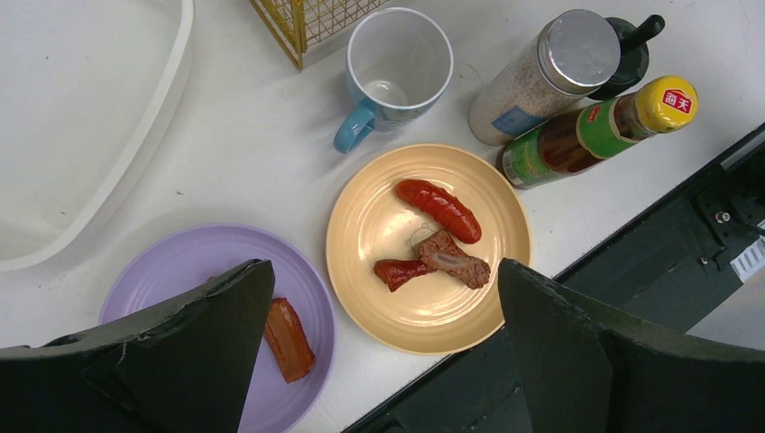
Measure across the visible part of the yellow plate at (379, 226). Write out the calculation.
Actual span ≈ 19.9 cm
Opposite edges: (382, 342), (471, 152)
Span in the image = √((471 − 382)² + (342 − 152)²) = 210 px
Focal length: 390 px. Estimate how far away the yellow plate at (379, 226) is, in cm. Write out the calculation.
Depth = focal length × actual span / span in the image = 390 × 19.9 / 210 = 37.0 cm
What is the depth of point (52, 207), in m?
0.34
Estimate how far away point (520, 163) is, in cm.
36.1
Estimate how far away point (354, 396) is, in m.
0.37
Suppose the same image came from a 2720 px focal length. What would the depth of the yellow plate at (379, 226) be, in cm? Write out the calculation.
Depth = focal length × actual span / span in the image = 2720 × 19.9 / 210 = 257.8 cm
